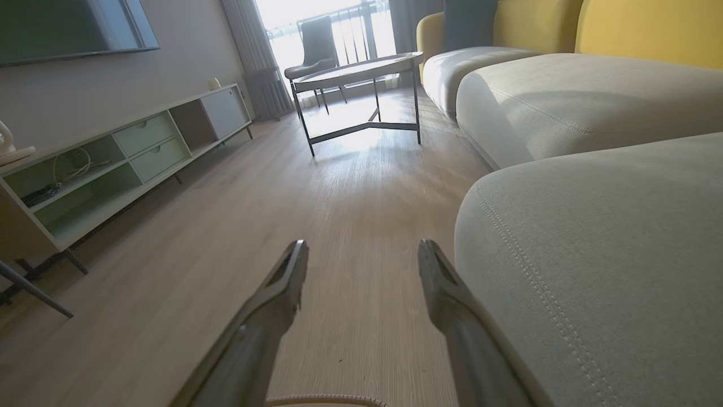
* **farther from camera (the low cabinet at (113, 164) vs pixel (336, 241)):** the low cabinet at (113, 164)
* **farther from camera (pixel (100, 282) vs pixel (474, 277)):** pixel (100, 282)
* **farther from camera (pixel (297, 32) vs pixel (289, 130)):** pixel (297, 32)
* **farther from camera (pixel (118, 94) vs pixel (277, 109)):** pixel (277, 109)
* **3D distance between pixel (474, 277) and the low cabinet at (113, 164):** 1.74 m
